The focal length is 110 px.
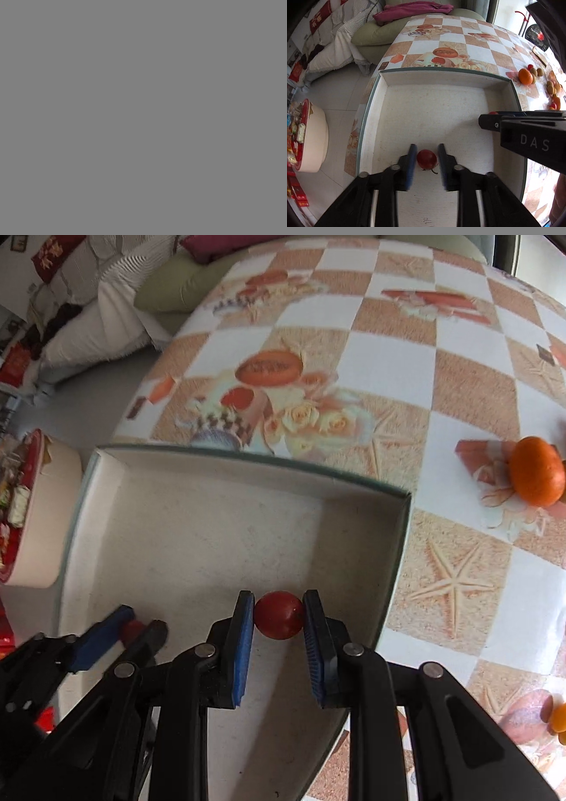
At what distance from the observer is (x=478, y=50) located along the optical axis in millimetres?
196

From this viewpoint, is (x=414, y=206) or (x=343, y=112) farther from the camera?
(x=343, y=112)

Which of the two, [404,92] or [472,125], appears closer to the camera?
[472,125]

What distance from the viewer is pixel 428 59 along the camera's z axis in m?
0.191

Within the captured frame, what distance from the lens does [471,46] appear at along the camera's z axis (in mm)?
201

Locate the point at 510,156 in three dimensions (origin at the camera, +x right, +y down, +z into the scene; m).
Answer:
(0.121, 0.054, 0.116)

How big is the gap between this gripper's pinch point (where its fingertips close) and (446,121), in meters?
0.043

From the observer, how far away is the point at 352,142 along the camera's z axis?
0.483ft

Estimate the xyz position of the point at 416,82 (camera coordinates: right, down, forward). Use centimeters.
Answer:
(-1.7, -5.8, 16.4)

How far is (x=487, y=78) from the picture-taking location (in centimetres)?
13.6

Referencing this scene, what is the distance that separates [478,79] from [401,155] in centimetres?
15.7

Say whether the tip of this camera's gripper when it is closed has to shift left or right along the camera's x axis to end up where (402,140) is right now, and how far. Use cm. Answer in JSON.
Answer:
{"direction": "left", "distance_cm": 3.3}

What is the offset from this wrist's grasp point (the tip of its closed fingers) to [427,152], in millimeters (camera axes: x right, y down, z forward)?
(0, 1, -18)

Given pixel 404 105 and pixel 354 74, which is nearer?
pixel 404 105

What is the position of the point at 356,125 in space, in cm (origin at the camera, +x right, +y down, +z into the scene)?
(-12.4, 1.0, 15.7)

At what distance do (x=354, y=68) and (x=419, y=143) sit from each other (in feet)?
4.888

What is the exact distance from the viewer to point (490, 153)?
12.2 cm

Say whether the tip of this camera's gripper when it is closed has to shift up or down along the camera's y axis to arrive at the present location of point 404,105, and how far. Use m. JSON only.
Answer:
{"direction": "up", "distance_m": 0.056}

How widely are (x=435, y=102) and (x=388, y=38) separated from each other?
2.258 feet

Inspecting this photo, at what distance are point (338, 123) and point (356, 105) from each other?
27.4 centimetres

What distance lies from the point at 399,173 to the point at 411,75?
13.3cm

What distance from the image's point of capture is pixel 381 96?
5.98 inches

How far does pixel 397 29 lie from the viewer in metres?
0.482

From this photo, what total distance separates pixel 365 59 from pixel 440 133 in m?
1.062

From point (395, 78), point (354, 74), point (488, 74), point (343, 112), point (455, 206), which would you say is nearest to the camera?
point (455, 206)

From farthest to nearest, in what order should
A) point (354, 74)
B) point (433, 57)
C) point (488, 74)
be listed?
point (354, 74)
point (433, 57)
point (488, 74)

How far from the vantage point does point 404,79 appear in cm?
16.0
